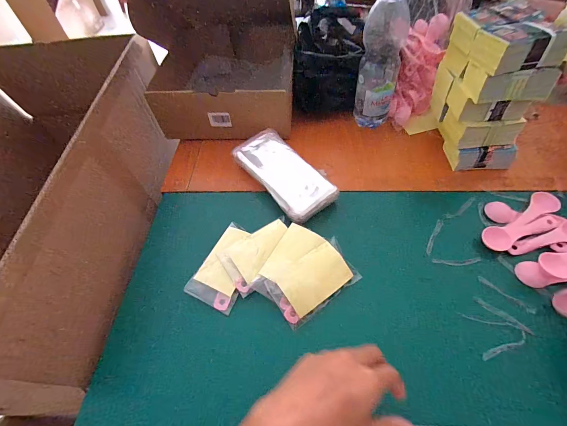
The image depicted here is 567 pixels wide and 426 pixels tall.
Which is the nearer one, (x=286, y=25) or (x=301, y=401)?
(x=301, y=401)

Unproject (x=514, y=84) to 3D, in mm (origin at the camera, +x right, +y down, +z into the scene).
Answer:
(315, -174, 388)

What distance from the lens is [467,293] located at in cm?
37.5

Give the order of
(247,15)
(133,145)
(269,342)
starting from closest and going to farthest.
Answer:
(269,342)
(133,145)
(247,15)

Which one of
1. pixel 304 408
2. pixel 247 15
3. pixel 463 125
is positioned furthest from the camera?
pixel 247 15

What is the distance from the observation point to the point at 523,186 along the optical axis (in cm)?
45.9

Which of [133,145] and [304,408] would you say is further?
[133,145]

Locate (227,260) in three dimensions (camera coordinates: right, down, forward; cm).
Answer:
(-7.8, 6.6, 39.2)

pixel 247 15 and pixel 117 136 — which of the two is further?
pixel 247 15

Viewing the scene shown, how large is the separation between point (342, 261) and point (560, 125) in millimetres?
523

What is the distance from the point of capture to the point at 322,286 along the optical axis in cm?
37.3

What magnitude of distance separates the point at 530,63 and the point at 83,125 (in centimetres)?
60.2

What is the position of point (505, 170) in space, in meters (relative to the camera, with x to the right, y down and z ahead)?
(0.377, -0.071, 0.483)

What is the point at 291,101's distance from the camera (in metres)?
0.55

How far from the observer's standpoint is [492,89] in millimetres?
401

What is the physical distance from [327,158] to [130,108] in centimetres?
35.9

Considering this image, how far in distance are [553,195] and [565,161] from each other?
4.55 inches

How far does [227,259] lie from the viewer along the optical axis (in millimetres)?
392

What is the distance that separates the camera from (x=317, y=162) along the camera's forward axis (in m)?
0.53

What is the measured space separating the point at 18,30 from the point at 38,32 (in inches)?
7.21

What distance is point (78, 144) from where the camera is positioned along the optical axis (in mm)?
376

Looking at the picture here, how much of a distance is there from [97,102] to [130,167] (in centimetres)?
11.0

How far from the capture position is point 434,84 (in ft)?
1.69
